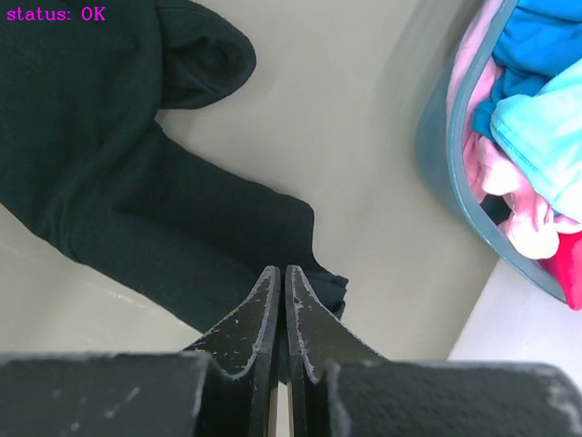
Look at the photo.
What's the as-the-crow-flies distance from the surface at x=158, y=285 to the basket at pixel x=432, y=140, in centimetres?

23.7

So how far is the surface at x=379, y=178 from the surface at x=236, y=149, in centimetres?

11.9

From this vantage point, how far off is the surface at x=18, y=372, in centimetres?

3.3

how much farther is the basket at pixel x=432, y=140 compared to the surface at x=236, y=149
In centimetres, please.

5.4

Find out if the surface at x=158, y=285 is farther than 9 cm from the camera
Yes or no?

Yes.

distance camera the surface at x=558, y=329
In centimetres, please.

38.0

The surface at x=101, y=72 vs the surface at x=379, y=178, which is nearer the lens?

surface at x=101, y=72

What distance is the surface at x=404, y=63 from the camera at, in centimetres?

32.3

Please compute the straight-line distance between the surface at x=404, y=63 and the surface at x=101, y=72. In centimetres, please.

22.2

